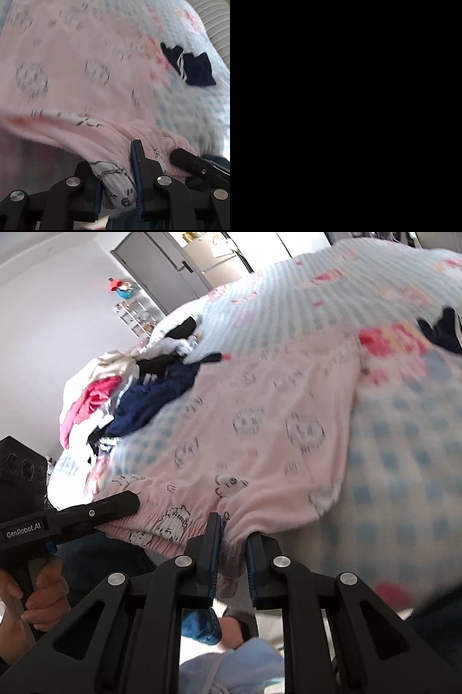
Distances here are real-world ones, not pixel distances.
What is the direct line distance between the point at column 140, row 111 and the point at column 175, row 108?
Looks like 11.1 centimetres.

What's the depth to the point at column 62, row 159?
Roughly 17.2 centimetres.

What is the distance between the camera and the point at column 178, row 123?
It's about 33.1 centimetres away.

